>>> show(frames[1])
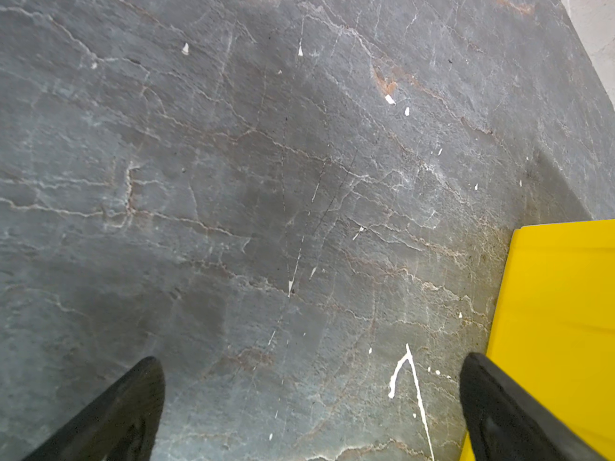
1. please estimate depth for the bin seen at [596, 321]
Somewhere near 6.4 inches.
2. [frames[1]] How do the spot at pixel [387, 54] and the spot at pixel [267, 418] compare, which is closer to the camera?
That's the spot at pixel [267, 418].
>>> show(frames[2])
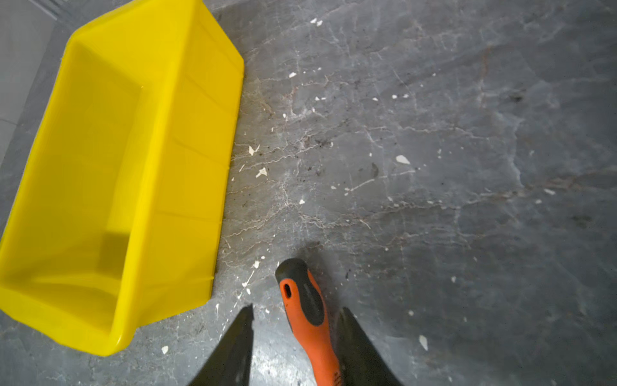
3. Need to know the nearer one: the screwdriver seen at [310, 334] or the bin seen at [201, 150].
The screwdriver sits closer.
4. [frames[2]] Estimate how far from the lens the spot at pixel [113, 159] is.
The spot at pixel [113, 159] sits about 10.0 inches away.
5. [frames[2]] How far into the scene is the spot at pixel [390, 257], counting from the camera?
Around 5.5 inches.
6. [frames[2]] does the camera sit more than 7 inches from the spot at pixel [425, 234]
no
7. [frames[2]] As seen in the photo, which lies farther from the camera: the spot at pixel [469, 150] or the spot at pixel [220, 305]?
the spot at pixel [220, 305]
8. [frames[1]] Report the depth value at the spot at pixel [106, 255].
About 4.3 inches from the camera.
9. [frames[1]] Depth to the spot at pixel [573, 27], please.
That's 12.6 inches.
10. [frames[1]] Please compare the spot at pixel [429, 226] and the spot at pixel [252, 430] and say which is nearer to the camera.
Closer: the spot at pixel [252, 430]
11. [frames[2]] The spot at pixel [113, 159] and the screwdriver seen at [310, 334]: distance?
My estimate is 11.1 inches.
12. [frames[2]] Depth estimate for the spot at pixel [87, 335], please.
Maybe 4.8 inches.
